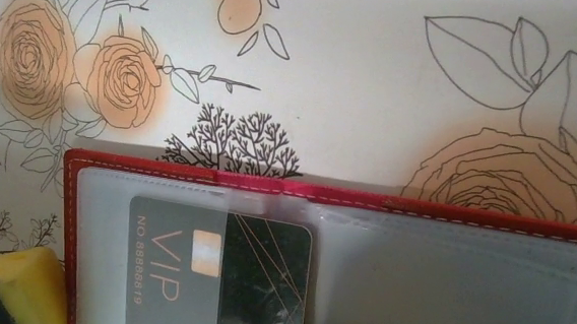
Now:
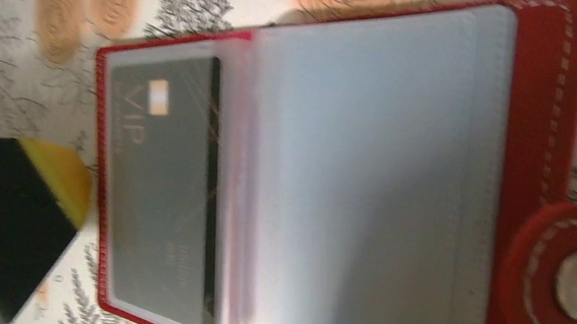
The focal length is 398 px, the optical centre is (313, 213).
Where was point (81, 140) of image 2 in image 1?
[51, 226]
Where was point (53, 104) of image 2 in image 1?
[11, 161]
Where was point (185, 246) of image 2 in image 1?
out of view
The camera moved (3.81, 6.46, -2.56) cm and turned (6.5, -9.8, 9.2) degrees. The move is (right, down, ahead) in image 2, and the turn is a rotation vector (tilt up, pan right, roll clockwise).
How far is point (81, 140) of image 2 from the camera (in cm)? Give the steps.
Same point in image 1: (51, 226)
Lens distortion: small
With the camera's turn undone = (51, 226) rotated by (-6.5, 9.8, -9.2) degrees = (145, 302)
Disparity in y = 302 - 140 = 162 px
Pixels from centre = 302 - 213 = 89 px
Depth = (focal length * move down - pixels from centre * move ahead) / disparity = (398 * 6.46 - 89 * (-2.56)) / 162 = (2571.08 - (-227.84)) / 162 = 2798.92 / 162 = 17.3 cm
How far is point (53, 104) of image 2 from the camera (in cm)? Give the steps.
Same point in image 1: (11, 161)
Lens distortion: small
With the camera's turn undone = (11, 161) rotated by (-6.5, 9.8, -9.2) degrees = (107, 248)
Disparity in y = 248 - 104 = 144 px
Pixels from centre = 248 - 213 = 35 px
Depth = (focal length * move down - pixels from centre * move ahead) / disparity = (398 * 6.46 - 35 * (-2.56)) / 144 = (2571.08 - (-89.6)) / 144 = 2660.68 / 144 = 18.5 cm
